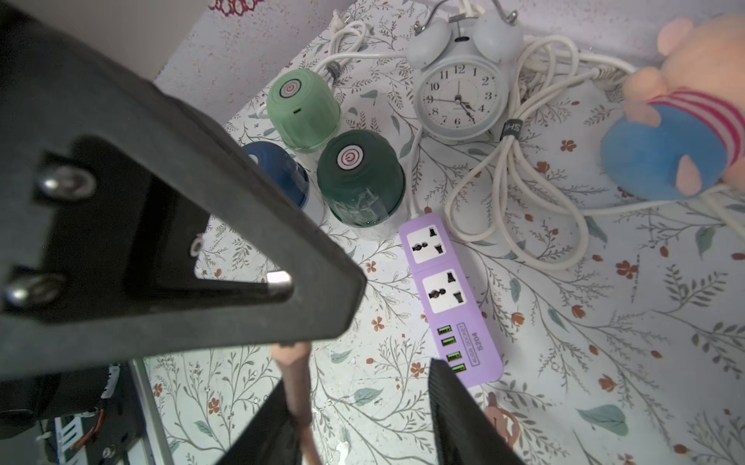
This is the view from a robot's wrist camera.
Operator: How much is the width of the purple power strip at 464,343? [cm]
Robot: 4.9 centimeters
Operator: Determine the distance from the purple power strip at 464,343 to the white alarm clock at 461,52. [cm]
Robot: 26.0 centimeters
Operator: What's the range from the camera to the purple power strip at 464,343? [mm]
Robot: 236 millimeters
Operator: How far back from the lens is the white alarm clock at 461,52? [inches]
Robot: 10.1 inches
